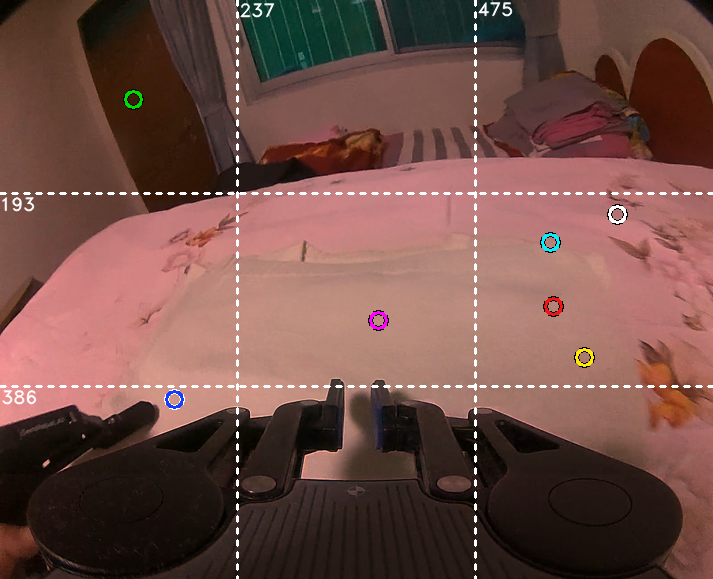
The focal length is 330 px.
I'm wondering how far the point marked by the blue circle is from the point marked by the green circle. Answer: 2287 mm
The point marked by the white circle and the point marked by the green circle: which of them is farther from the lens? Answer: the point marked by the green circle
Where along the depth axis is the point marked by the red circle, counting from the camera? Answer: 196 mm
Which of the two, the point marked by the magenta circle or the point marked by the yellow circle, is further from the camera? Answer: the point marked by the magenta circle
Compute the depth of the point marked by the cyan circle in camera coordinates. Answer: 245 mm
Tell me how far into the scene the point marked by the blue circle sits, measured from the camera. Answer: 213 mm
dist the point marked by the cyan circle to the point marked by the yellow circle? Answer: 123 mm
